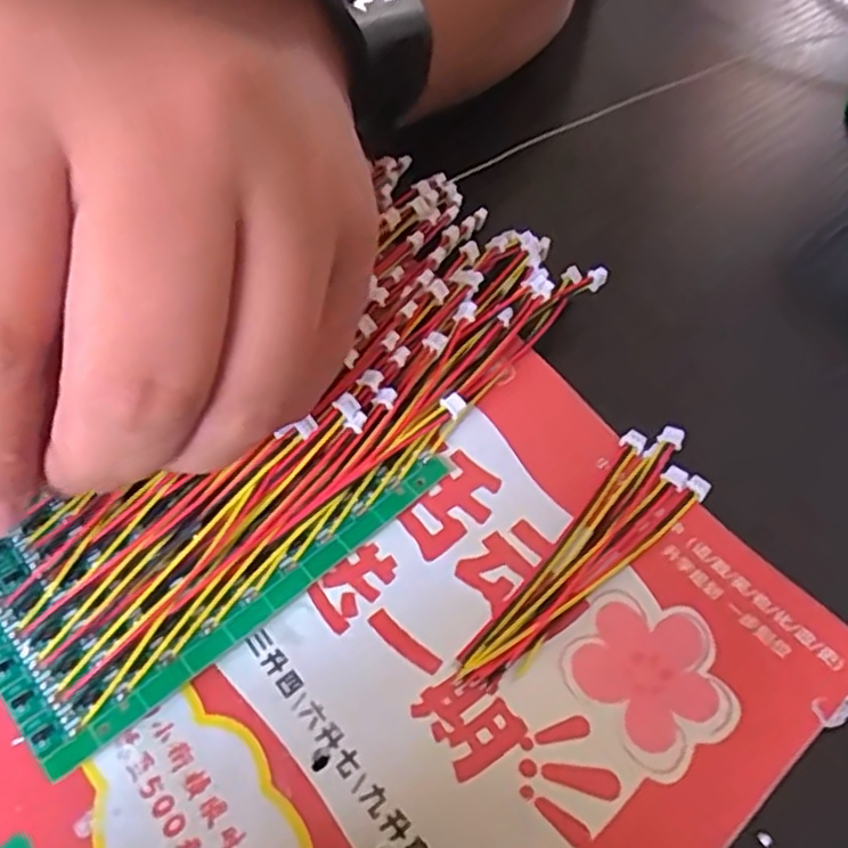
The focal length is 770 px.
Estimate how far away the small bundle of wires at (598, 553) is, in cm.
16.9
